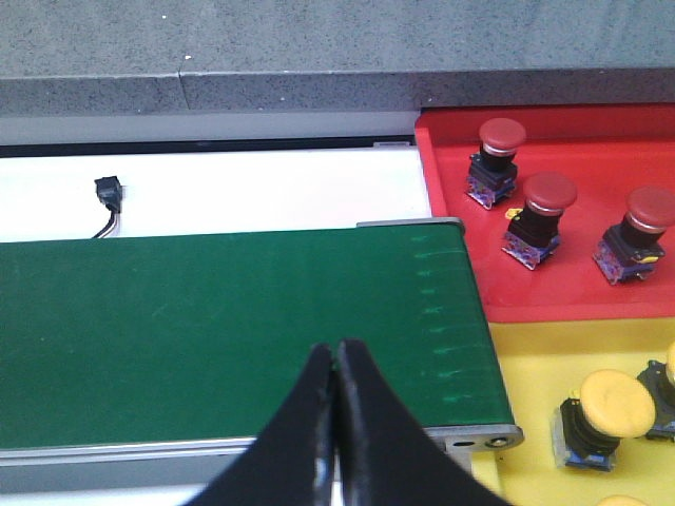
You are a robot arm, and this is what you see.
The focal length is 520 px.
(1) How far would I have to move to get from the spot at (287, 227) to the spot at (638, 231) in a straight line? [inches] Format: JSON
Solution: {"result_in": 11.0}
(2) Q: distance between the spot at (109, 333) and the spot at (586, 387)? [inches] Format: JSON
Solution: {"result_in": 11.1}
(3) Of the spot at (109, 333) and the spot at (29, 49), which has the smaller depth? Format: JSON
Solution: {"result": "spot at (109, 333)"}
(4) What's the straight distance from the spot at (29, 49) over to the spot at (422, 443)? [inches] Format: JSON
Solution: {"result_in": 21.9}
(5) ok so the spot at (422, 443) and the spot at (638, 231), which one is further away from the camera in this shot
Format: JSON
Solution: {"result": "spot at (638, 231)"}
